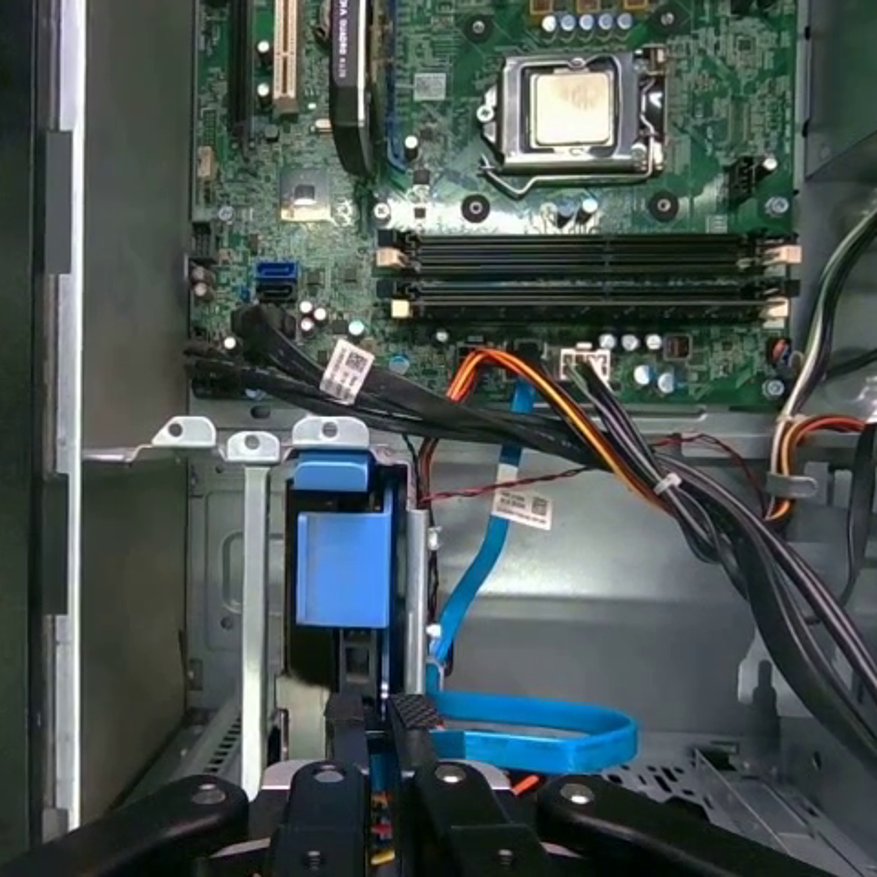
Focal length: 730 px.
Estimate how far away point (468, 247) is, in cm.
29.5
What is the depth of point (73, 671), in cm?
16.4
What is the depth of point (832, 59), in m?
0.282
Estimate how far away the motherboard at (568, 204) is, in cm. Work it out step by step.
True size ≈ 24.5 cm
Edges: (194, 204), (793, 204)
Size in pixels = 793 - 194 = 599 px
Distance = focal length · true size / size in pixels = 730 · 24.5 / 599 = 29.9 cm
